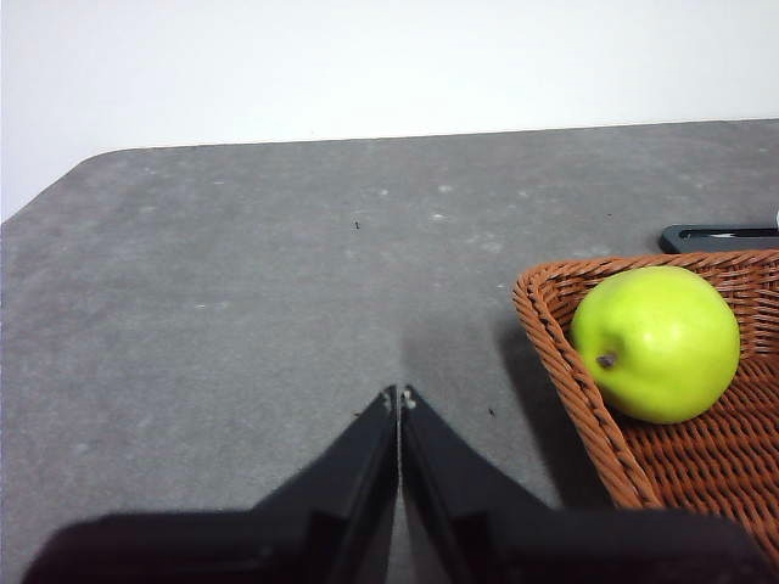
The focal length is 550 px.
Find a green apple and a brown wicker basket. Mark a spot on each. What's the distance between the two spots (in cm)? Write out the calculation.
Green apple: pixel (655, 340), depth ≈ 23.4 cm
Brown wicker basket: pixel (712, 462), depth ≈ 25.0 cm
Gap across the image ≈ 6.6 cm
Depth gap = 25.0 - 23.4 = 1.6 cm
Total distance = √(gap across the image² + depth gap²) = √(6.6² + 1.6²) = 6.8 cm
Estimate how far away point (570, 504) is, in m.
0.249
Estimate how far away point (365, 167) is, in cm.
63.7
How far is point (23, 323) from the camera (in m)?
0.381
